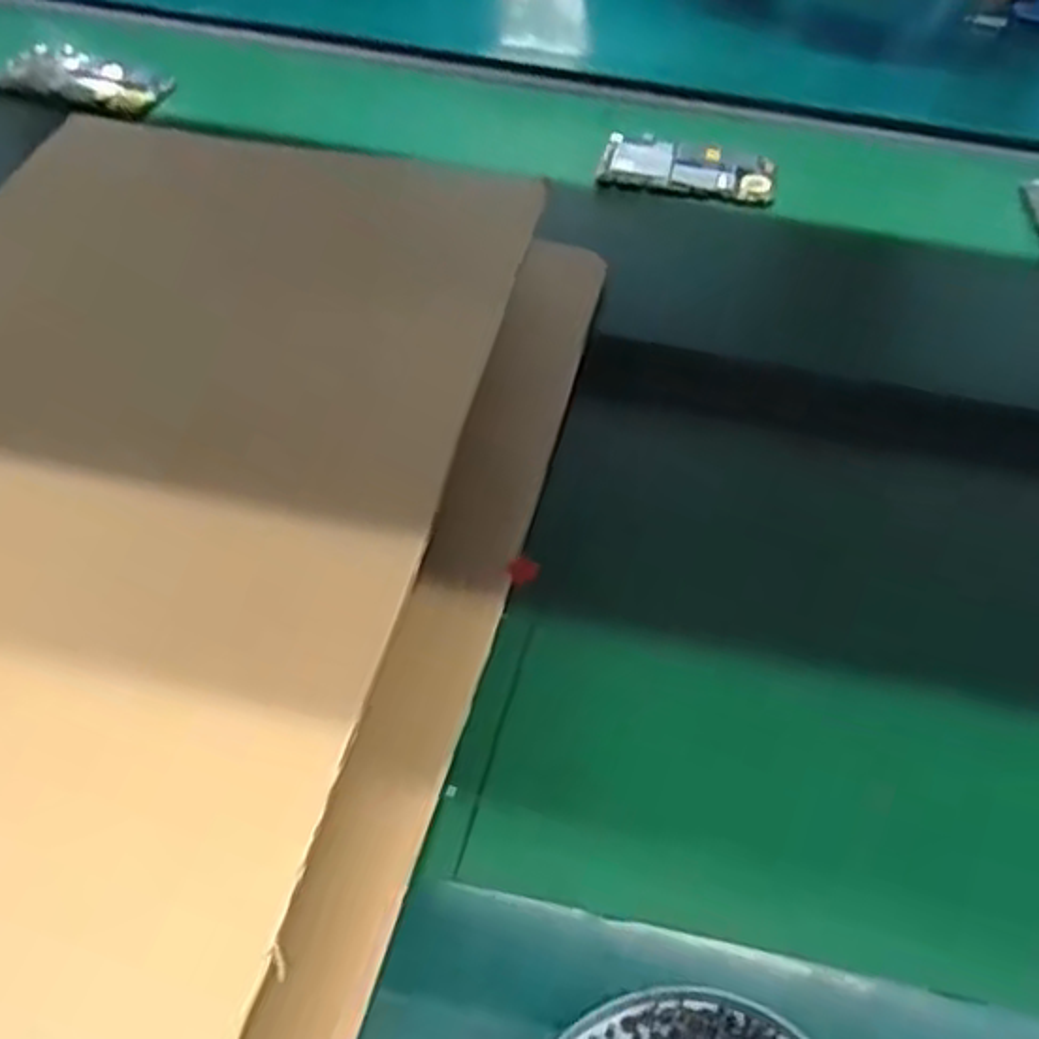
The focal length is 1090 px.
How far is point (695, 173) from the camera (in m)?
0.770
